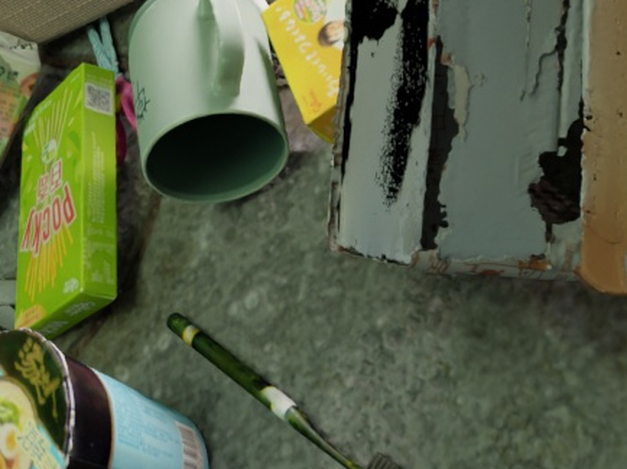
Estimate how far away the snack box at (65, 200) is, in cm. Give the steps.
Endpoints: (65, 77), (65, 331)
Physical size ~ 15.9 cm
Apparent size = 331 - 77 = 254 px
Focal length ~ 1330 px
Distance from the camera = focal length * physical size / apparent size = 1330 * 15.9 / 254 = 83.3 cm
